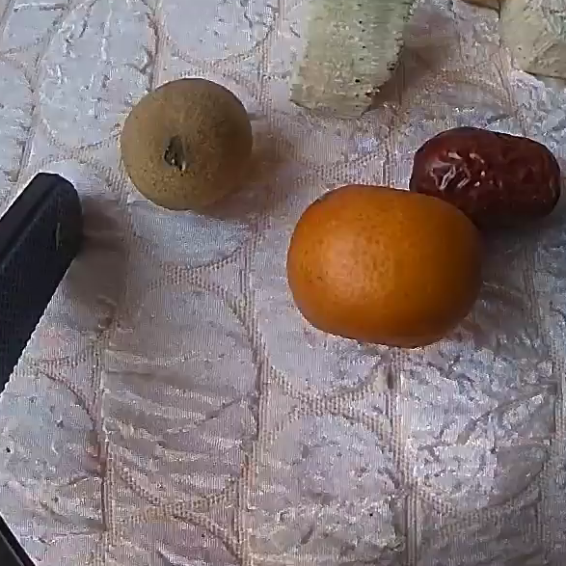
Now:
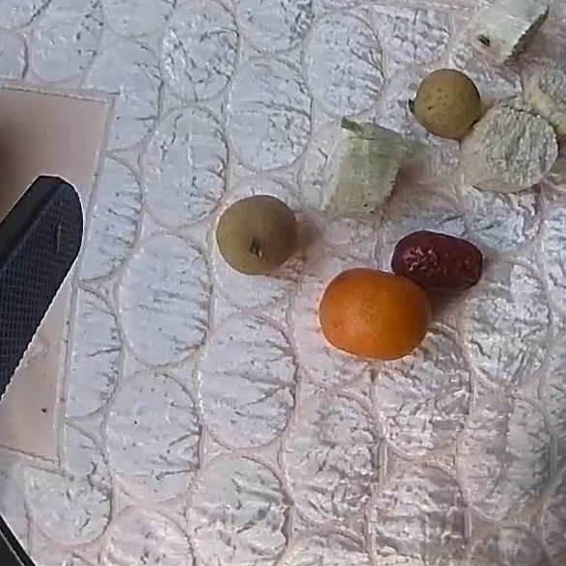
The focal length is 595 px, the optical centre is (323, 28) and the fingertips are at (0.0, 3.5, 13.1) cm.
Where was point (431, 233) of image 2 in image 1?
[473, 130]
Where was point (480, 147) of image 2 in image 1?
out of view
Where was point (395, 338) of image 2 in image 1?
[419, 299]
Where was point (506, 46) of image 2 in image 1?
out of view
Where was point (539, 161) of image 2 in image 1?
out of view
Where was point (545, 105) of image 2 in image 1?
out of view
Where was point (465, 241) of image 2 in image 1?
[527, 141]
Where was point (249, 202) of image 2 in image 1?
[171, 87]
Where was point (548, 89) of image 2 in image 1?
out of view
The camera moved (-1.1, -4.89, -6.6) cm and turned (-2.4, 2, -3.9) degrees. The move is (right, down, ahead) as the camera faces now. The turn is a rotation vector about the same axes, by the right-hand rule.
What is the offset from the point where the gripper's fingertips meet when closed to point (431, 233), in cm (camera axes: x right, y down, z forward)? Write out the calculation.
Same point in image 1: (473, 130)
Lens distortion: too large to triangulate
Estimated depth: about 18.0 cm
Right of the camera: about 3.4 cm
Down from the camera: about 6.6 cm
From the fingertips = (right, down, depth) - fingertips = (3.4, 6.6, 18.0) - (0.0, 3.5, 13.1) = (3.4, 3.1, 4.9) cm
Is that point where the fingertips would close? no
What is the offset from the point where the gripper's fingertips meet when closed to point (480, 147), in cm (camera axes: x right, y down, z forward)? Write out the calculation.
Same point in image 1: out of view, so can't triangulate
Estimated depth: about 19.1 cm
Right of the camera: about 5.2 cm
Down from the camera: about 4.0 cm
From the fingertips = (right, down, depth) - fingertips = (5.2, 4.0, 19.1) - (0.0, 3.5, 13.1) = (5.2, 0.5, 6.0) cm
Is that point where the fingertips would close? no
